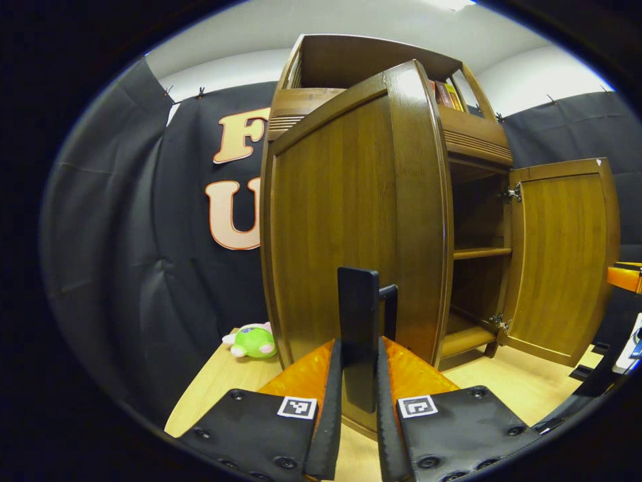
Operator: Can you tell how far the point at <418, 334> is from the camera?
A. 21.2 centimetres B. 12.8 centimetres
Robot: B.
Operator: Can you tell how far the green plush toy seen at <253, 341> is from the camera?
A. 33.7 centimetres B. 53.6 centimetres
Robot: B.
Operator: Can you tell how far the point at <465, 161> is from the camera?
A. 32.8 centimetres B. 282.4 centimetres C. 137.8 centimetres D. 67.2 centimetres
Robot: A.
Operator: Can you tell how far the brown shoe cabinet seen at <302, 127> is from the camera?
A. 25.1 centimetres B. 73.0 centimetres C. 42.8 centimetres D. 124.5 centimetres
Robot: A.
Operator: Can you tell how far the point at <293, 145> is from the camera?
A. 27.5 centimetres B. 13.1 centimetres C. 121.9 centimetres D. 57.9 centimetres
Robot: A.
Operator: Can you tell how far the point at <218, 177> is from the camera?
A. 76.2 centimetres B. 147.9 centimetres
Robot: A.
